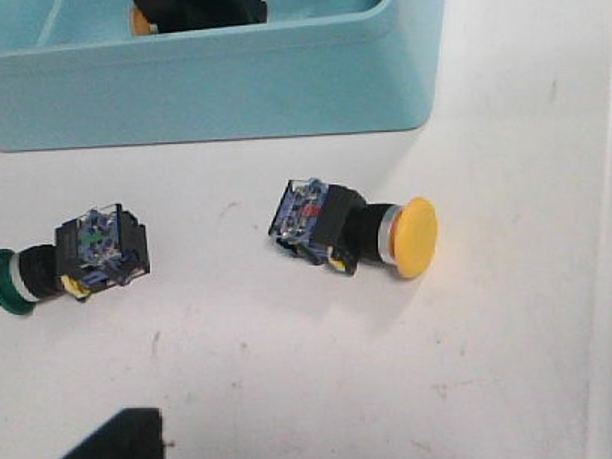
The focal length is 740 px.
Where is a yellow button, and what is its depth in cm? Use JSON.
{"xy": [416, 227], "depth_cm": 31.8}
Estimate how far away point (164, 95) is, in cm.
36.0
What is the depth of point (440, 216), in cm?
34.5
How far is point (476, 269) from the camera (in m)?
0.327
